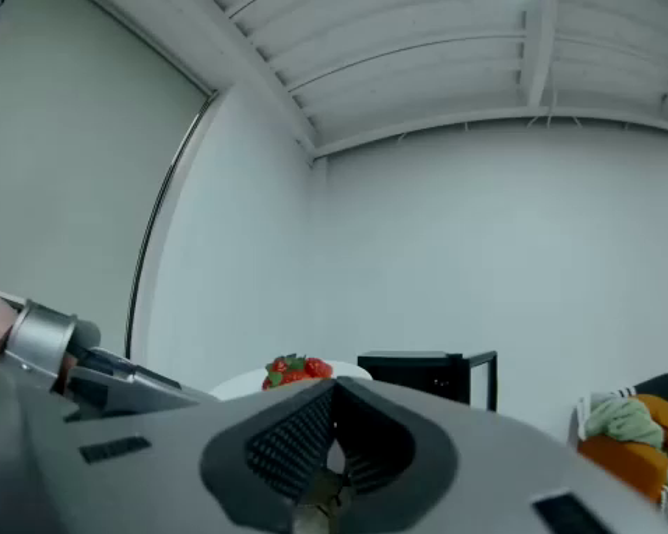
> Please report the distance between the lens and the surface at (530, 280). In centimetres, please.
It's roughly 101.1cm from the lens.
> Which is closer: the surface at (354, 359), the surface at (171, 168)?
The surface at (171, 168) is closer to the camera.
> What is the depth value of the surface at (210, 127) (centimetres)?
Roughly 89.3cm.
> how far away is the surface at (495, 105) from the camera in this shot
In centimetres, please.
Close to 116.3cm.
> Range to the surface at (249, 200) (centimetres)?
Looks like 115.1cm.
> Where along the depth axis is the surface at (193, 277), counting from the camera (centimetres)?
Around 82.6cm.
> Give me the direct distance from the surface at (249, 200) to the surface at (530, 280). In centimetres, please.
It's about 175.9cm.
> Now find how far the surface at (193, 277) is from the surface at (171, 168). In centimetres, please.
My estimate is 60.3cm.
